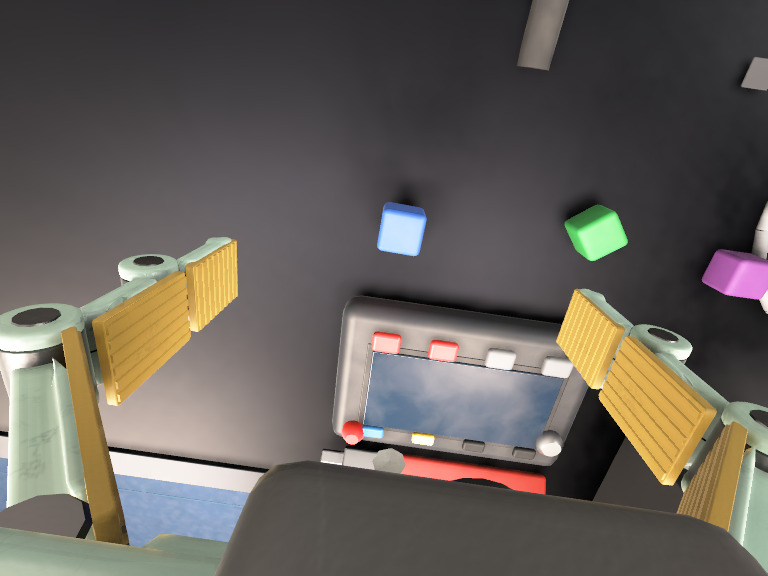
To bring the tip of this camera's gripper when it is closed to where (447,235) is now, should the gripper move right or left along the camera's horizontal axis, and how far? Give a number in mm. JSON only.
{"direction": "right", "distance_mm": 61}

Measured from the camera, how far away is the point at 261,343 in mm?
495

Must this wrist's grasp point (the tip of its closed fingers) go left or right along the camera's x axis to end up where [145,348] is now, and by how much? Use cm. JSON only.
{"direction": "left", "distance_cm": 9.3}

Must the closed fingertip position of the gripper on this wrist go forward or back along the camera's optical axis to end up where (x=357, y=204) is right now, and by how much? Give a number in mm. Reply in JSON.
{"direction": "forward", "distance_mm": 211}

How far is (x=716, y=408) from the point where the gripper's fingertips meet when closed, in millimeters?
133

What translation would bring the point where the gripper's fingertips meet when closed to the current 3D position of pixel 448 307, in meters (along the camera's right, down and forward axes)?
(0.068, 0.022, 0.255)

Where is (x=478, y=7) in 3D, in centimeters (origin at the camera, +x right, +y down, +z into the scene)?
(8.4, -24.9, 34.0)

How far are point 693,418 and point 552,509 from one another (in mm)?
130

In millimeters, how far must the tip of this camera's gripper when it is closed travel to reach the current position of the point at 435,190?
231

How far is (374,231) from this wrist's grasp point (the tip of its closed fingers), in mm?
232

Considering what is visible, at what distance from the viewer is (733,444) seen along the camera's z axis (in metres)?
0.101

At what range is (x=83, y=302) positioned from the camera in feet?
1.593

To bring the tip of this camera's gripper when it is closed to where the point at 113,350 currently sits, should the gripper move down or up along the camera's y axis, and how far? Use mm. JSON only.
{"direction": "down", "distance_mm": 18}

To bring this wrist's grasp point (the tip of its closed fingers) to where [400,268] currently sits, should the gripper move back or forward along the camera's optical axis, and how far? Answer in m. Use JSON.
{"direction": "forward", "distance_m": 0.238}

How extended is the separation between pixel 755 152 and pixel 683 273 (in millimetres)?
131

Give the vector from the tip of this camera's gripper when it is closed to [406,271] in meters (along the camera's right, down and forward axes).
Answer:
(0.017, -0.021, 0.239)

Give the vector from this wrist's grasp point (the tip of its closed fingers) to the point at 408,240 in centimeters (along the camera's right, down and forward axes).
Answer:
(1.3, -4.5, 14.2)

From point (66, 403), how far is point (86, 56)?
442 millimetres

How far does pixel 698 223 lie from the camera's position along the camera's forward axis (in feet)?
1.326

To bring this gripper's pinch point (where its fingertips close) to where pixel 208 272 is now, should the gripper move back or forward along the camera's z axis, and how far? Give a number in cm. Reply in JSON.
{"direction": "back", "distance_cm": 3.2}
